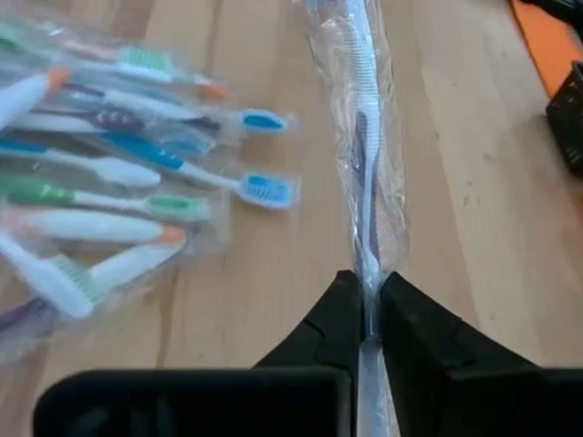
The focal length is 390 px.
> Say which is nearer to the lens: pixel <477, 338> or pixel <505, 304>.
pixel <477, 338>
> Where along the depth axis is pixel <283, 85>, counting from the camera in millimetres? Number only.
297
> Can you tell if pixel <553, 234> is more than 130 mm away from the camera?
yes
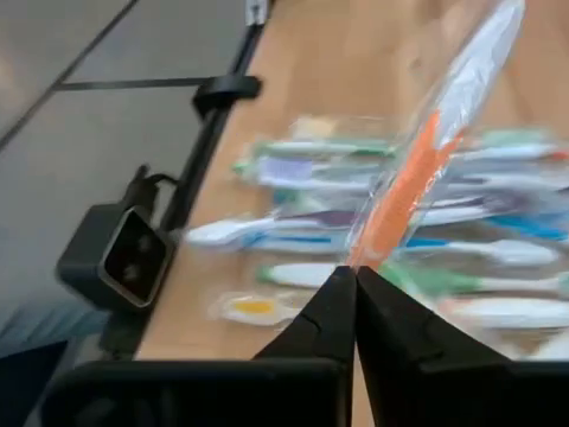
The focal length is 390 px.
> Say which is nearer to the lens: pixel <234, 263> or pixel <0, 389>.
pixel <234, 263>
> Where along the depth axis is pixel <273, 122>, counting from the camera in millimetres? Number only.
307
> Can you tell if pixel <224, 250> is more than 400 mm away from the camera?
no
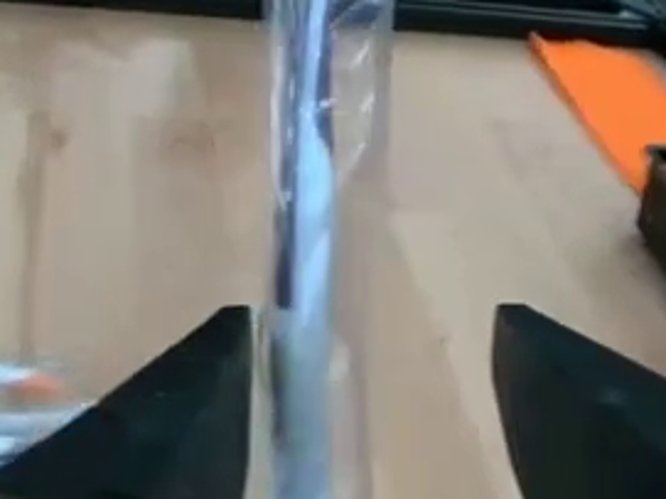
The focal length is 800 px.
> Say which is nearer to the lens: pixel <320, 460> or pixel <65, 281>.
pixel <320, 460>
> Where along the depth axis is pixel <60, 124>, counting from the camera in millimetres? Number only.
442
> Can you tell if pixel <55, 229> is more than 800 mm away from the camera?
no
